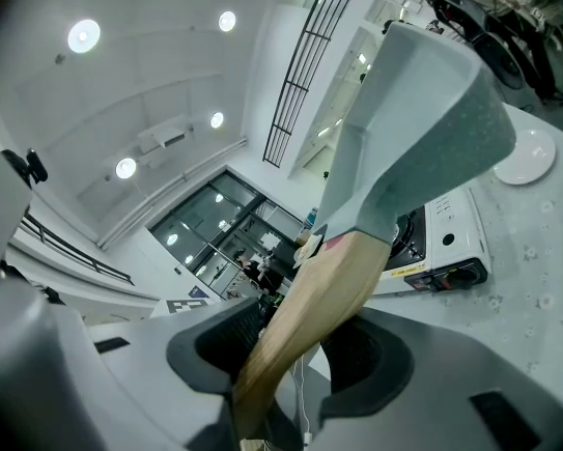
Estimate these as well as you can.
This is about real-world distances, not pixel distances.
> How far is it from the point at column 186, row 260 over to the point at column 192, row 105? Roughly is fine.
4.8 m
> Which is nearest the camera out of the point at column 255, row 102 and the point at column 151, row 288?
The point at column 151, row 288
> How far does the point at column 153, row 254 sit from the point at column 151, row 288? Roughly is fine.
0.9 m
> At what distance from the camera does the point at column 153, row 254 appear? Roughly is fine.
3.8 m
> Which has the lower depth value, the point at column 186, row 260 or the point at column 274, row 174?
The point at column 186, row 260
> What's the depth of the point at column 192, row 105 in this frame? Roughly is fine.
3.9 m
> How far is the point at column 216, row 287 from where the picture was taken? Roughly is fine.
4.1 m
> Determine the distance from the point at column 216, row 287 to the point at column 255, row 102. Roughly is fine.
6.3 m
